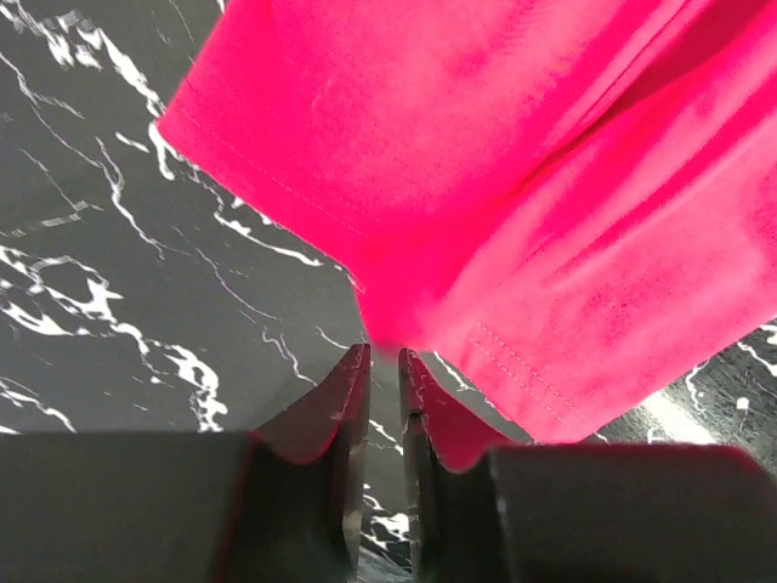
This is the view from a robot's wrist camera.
Is the crimson shirt at (510,182) less or more of a hazard to an arm working on the left side of the view than to one on the right?
Less.
Within the frame, could more equal-width items be lined up side by side to the right of the crimson shirt at (510,182) than to its left?
No.
Where would you grab the stitched hem at (516,364), its right or left side, to pull it in toward the middle of the image?
Left.
